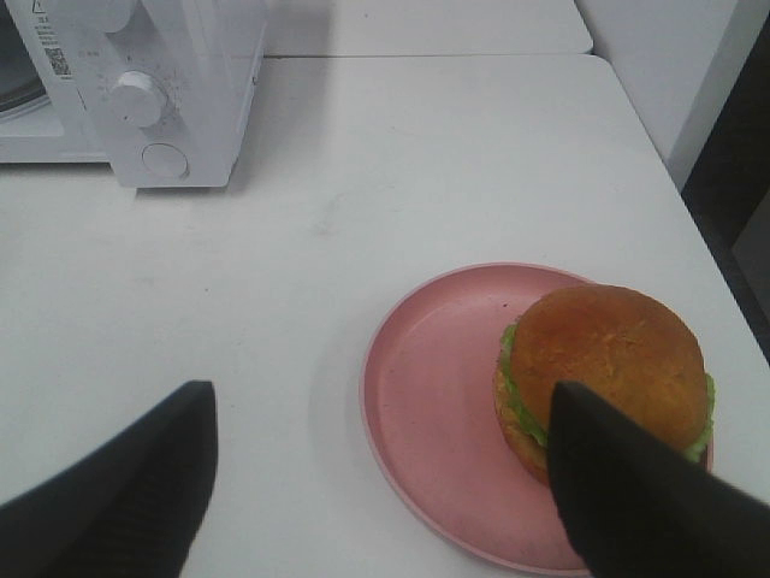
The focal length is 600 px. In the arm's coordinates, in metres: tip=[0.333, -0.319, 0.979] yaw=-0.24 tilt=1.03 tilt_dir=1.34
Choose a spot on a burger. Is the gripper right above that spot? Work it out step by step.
Burger: pixel (602, 375)
Where the gripper would land: below the image
Gap right in the image ≈ 0.108 m
Gap up in the image ≈ 0.089 m
Image right, in the arm's axes = (cos(yaw), sin(yaw)) = (cos(-0.24), sin(-0.24)) = (0.971, -0.238)
Image up, in the arm's axes = (-sin(yaw), cos(yaw)) = (0.238, 0.971)
Move = gap right × image right + gap up × image up = 0.108 × (0.971, -0.238) + 0.089 × (0.238, 0.971) = (0.126, 0.061) m
Goal = tip + move = (0.333, -0.319) + (0.126, 0.061) = (0.459, -0.258) m
Length of the move = √(0.126² + 0.061²) = 0.140 m
Lined up (within 0.02 m)? 0.140 ≥ 0.02, so no
